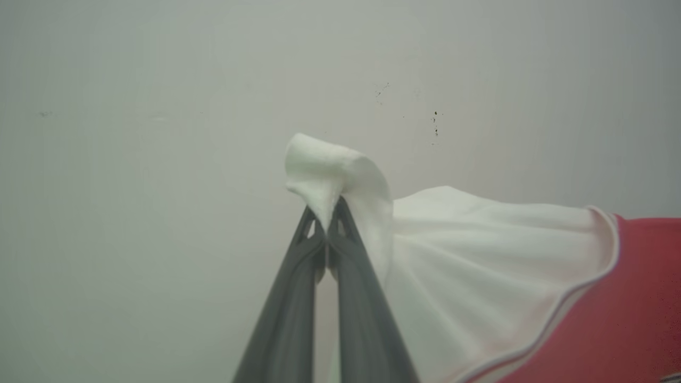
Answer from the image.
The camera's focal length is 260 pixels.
Can you tell if point x=472, y=81 is more than 60 centimeters away from the camera? (yes/no)
No.
Tell me the distance from the viewpoint to point x=564, y=82. I need it in centimetres. Just the number.
44.8
Looking at this photo, what's the depth of point x=413, y=26 (centimetres)? Just the number.
41.7
Depth to point x=572, y=18, please. I need it in centimetres. Just the number.
44.7
Checking: how far is point x=501, y=82 from my camera right now (centimetres)? Just the number.
43.6
Estimate, in the real 3D scene, the distance from point x=564, y=82 to point x=479, y=21. I need it in centimetres. Just the number.
19.0
Work out how far point x=479, y=21 is from the camera's viewpoint. I need it in centimetres. Just the number.
43.1
